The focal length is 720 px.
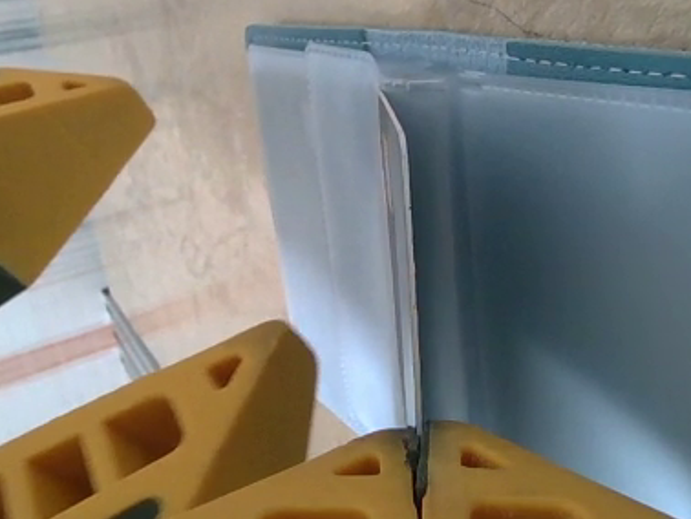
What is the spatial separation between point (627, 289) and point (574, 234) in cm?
1.1

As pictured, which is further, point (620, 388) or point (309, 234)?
point (309, 234)

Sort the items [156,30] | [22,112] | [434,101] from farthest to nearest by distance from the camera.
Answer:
[156,30], [22,112], [434,101]

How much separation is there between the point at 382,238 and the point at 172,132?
18.1 centimetres

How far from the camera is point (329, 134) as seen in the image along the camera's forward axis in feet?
0.51

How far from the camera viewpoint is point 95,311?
2.449 ft

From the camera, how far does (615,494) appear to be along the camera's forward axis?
7.2 centimetres

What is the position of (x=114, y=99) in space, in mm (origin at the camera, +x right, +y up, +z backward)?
(-59, 41, -189)

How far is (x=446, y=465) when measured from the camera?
0.08 metres

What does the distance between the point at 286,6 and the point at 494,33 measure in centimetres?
7.8

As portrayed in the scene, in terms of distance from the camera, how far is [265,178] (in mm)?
200

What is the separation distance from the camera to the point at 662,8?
7.9cm

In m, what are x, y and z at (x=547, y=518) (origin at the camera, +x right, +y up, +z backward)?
(0.020, -0.026, -0.072)

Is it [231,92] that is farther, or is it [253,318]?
[253,318]

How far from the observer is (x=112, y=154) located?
198 mm

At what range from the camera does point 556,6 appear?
9.3cm

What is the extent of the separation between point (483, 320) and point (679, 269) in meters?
0.04

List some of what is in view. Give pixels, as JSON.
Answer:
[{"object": "thin clear sleeve leaf", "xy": [397, 260]}]
